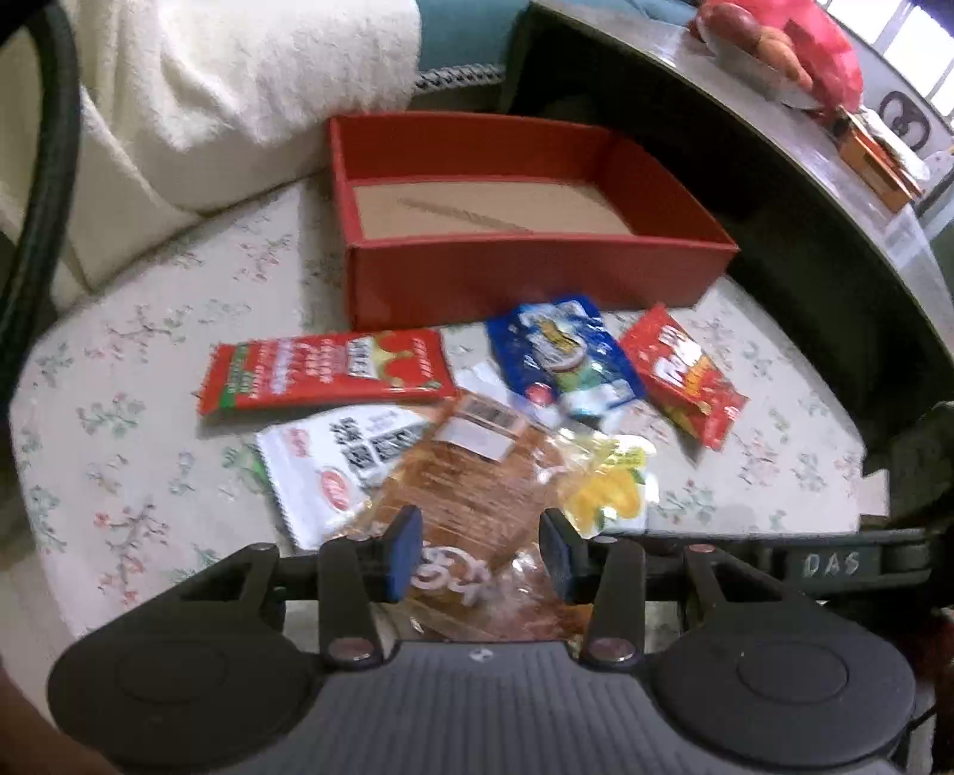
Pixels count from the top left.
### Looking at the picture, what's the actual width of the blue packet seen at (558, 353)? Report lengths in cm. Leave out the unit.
6.9

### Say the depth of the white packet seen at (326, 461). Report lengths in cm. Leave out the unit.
19.8

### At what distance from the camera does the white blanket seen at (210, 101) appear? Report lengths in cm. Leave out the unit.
18.0

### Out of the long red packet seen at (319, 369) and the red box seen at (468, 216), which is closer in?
long red packet

